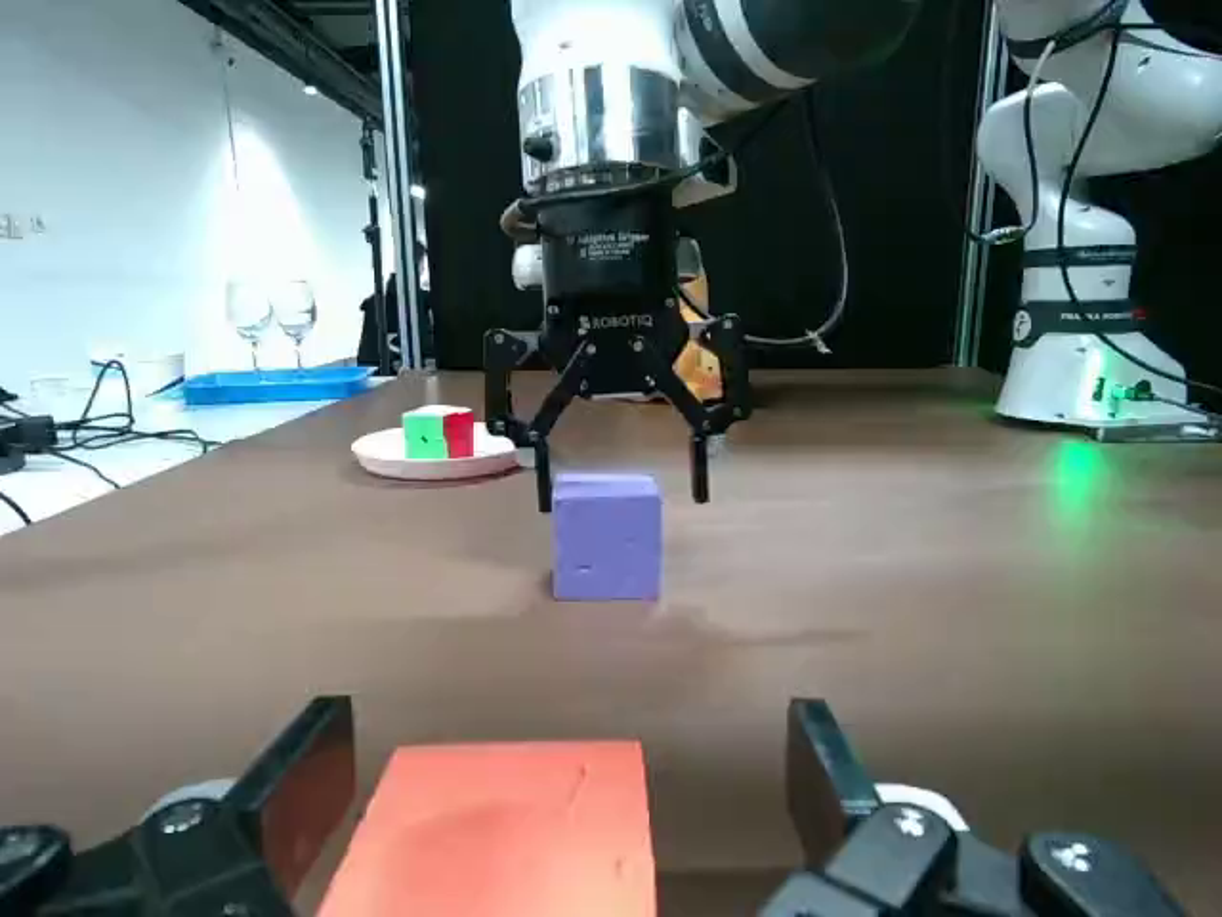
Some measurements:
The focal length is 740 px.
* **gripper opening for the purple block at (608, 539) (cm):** 6.1
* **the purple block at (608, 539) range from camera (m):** 0.410
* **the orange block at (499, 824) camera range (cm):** 15.7
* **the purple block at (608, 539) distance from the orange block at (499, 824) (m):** 0.256
